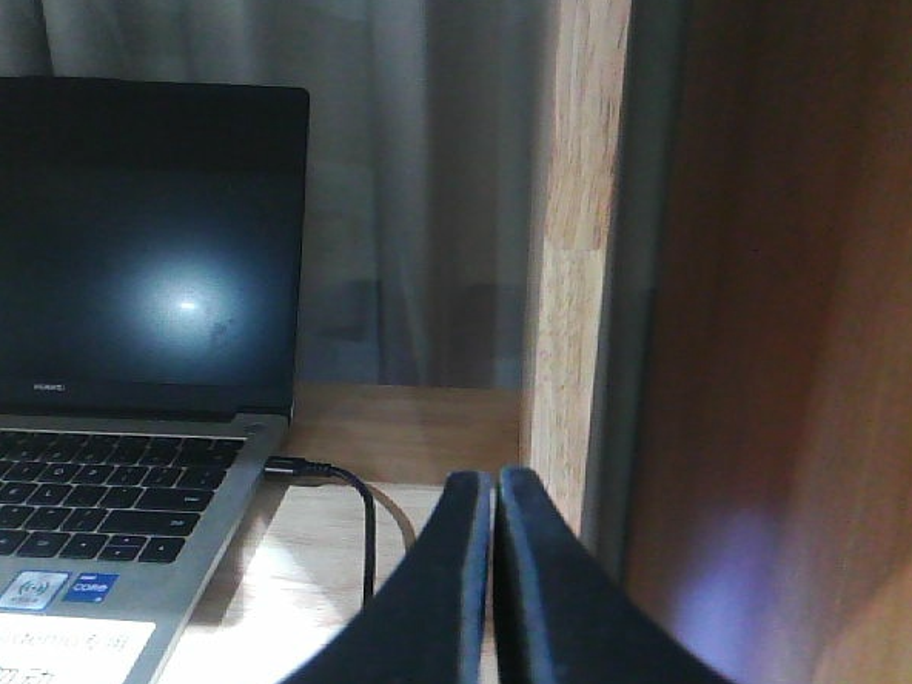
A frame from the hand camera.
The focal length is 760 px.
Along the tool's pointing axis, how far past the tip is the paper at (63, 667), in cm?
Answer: The paper at (63, 667) is 14.8 cm ahead.
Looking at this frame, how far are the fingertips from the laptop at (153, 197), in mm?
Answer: About 445 mm.
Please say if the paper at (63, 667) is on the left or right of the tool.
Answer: Should be left.
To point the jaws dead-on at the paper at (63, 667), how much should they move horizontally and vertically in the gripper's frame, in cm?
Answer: The gripper should go 17.4 cm left and 17.2 cm down.
